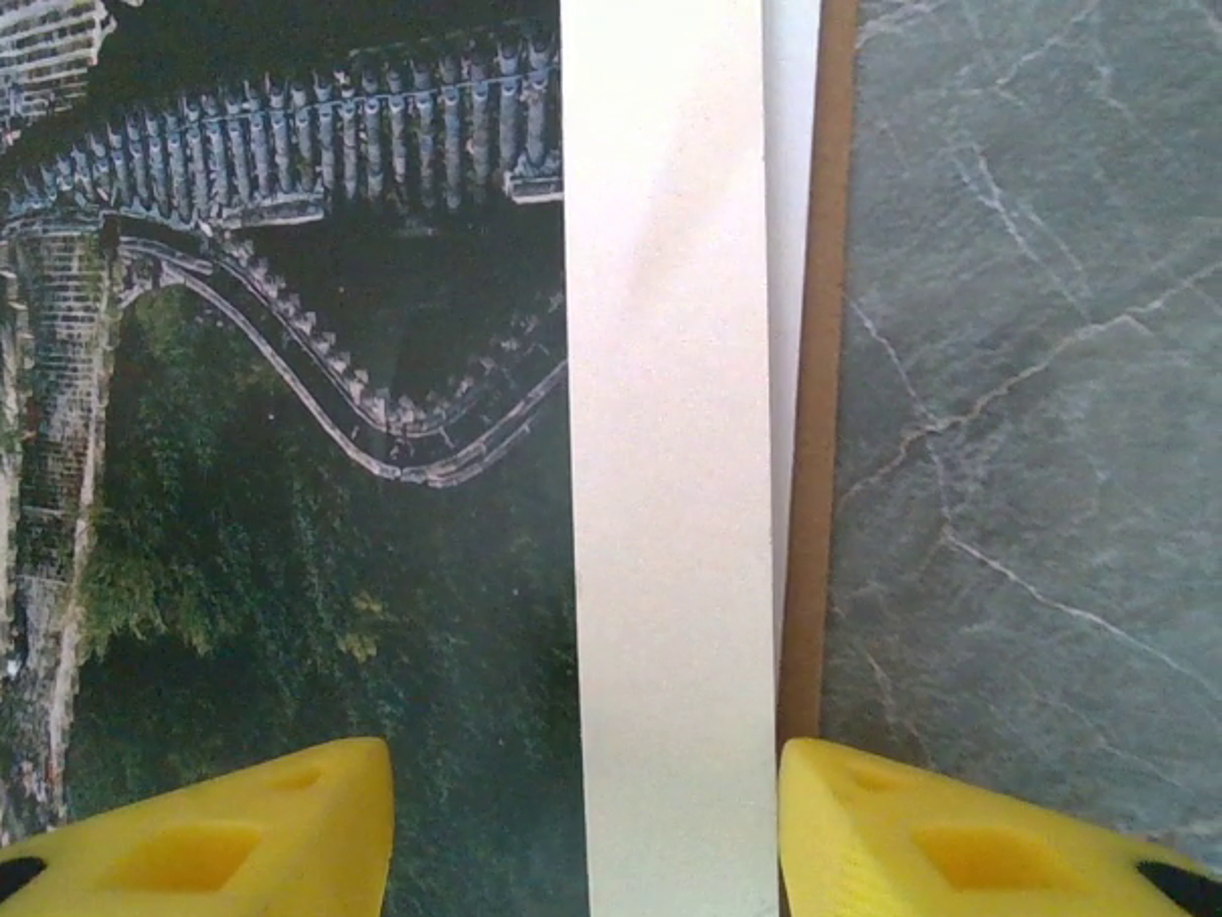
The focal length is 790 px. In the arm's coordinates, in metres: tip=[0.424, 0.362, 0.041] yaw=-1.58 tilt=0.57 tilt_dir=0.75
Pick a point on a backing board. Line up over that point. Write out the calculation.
Backing board: pixel (812, 403)
Where the gripper would land: (623, 740)
Gap right in the picture ≈ 0.023 m
Gap up in the picture ≈ 0.044 m
Picture right, in the arm's axes = (cos(yaw), sin(yaw)) = (cos(-1.58), sin(-1.58)) = (-0.009, -1.000)
Picture up, in the arm's axes = (-sin(yaw), cos(yaw)) = (1.000, -0.009)
Move = gap right · picture right + gap up · picture up = 0.023 · (-0.009, -1.000) + 0.044 · (1.000, -0.009) = (0.044, -0.023) m
Goal = tip + move = (0.424, 0.362) + (0.044, -0.023) = (0.468, 0.339) m
Length of the move = √(0.044² + (-0.023)²) = 0.050 m
Lined up already (within 0.02 m)? 0.050 ≥ 0.02, so no
